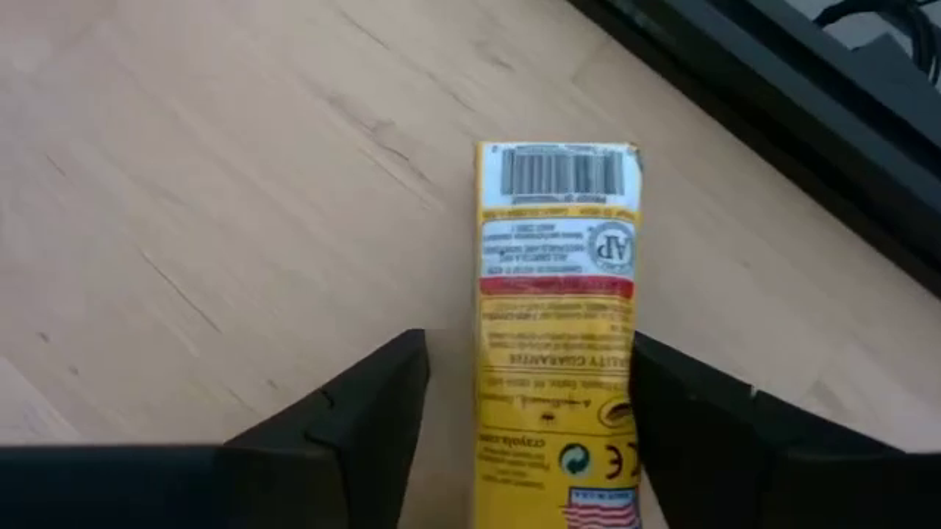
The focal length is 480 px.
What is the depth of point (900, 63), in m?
0.10
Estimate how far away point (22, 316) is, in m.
0.09
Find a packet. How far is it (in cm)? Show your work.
Pixel: (556, 472)
Edge pixels: (477, 335), (632, 335)
Size in the image = 632 - 477 = 155 px
Actual size ~ 2.7 cm
Depth = focal length * actual size / size in the image = 480 * 2.7 / 155 = 8.4 cm
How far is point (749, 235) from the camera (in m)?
0.10
